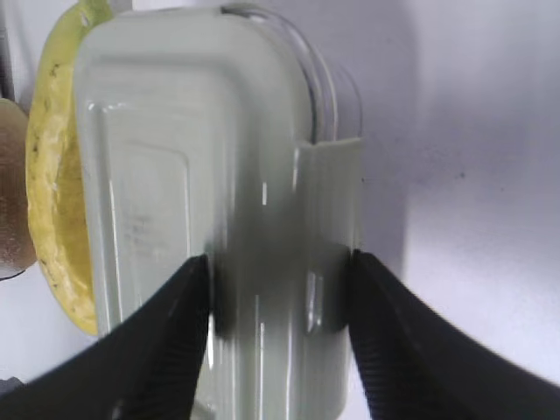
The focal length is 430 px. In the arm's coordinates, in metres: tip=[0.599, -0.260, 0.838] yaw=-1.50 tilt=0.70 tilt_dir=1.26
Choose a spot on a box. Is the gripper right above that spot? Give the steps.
Box: at (176, 175)
Where the gripper would land: (277, 284)
Offset right in the picture: about -0.021 m
Offset up in the picture: about 0.031 m
Picture right, in the arm's axes = (cos(yaw), sin(yaw)) = (cos(-1.50), sin(-1.50)) = (0.071, -0.997)
Picture up, in the arm's axes = (-sin(yaw), cos(yaw)) = (0.997, 0.071)
Move = offset right * picture right + offset up * picture up = -0.021 * (0.071, -0.997) + 0.031 * (0.997, 0.071) = (0.029, 0.023) m
Goal = tip + move = (0.599, -0.260) + (0.029, 0.023) = (0.628, -0.237) m
Distance to move = sqrt(0.029^2 + 0.023^2) = 0.037 m
Lined up (within 0.02 m)? 0.037 >= 0.02, so no
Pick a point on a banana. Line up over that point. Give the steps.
Banana: at (52, 201)
Where the gripper would land: (277, 284)
Offset right in the picture: about -0.163 m
Offset up in the picture: about 0.001 m
Picture right, in the arm's axes = (cos(yaw), sin(yaw)) = (cos(-1.50), sin(-1.50)) = (0.071, -0.997)
Picture up, in the arm's axes = (-sin(yaw), cos(yaw)) = (0.997, 0.071)
Move = offset right * picture right + offset up * picture up = -0.163 * (0.071, -0.997) + 0.001 * (0.997, 0.071) = (-0.011, 0.163) m
Goal = tip + move = (0.599, -0.260) + (-0.011, 0.163) = (0.588, -0.097) m
Distance to move = sqrt((-0.011)^2 + 0.163^2) = 0.163 m
Lined up already (within 0.02 m)? 0.163 >= 0.02, so no
